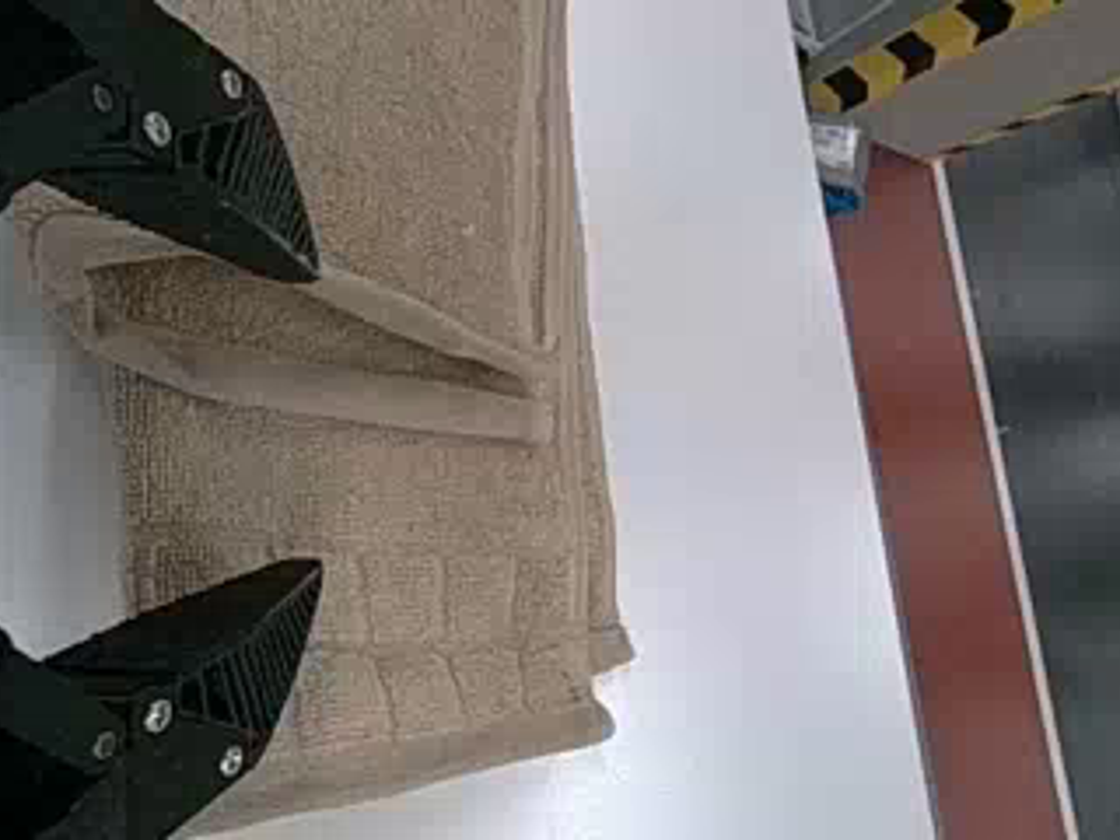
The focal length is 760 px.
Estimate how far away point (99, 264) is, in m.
0.201
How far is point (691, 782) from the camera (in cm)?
32.7
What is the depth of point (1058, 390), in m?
3.437
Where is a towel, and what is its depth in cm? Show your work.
Pixel: (358, 414)
Endpoints: (114, 424), (594, 375)
Size in pixels = √((594 - 114)² + (424 - 375)²) = 482 px
Physical size ≈ 16.7 cm
Depth = focal length × physical size / size in pixels = 760 × 16.7 / 482 = 26.3 cm
